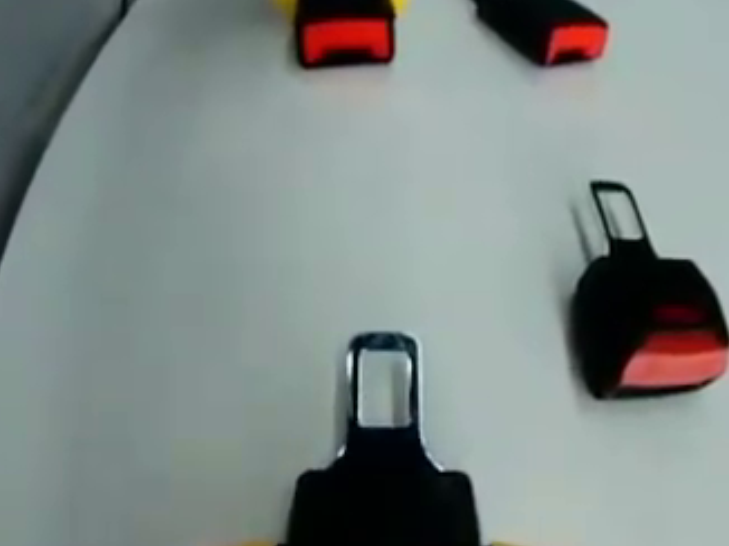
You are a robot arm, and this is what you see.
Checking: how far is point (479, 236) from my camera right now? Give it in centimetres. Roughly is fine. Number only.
17

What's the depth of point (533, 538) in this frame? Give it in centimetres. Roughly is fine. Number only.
12

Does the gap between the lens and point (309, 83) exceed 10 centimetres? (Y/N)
Y

